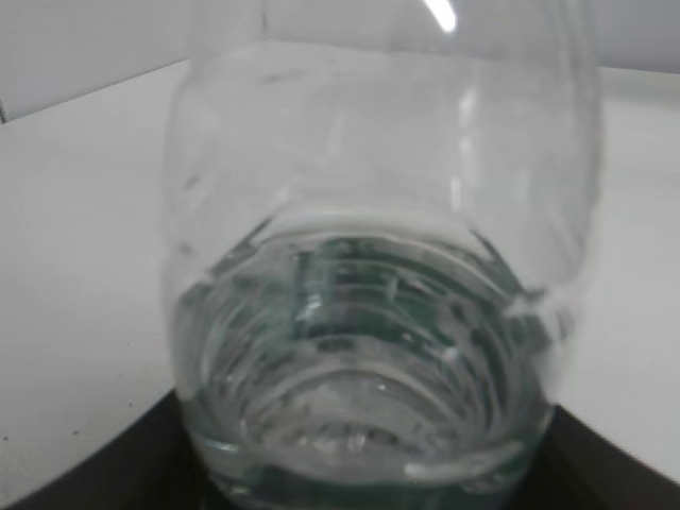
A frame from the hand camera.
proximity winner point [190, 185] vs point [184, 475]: point [184, 475]
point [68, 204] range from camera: 29.0 cm
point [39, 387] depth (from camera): 17.7 cm
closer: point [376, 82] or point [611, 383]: point [611, 383]
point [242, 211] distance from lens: 28.9 cm
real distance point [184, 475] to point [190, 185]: 25.0 cm
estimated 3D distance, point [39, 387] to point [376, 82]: 35.6 cm
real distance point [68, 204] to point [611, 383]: 27.5 cm
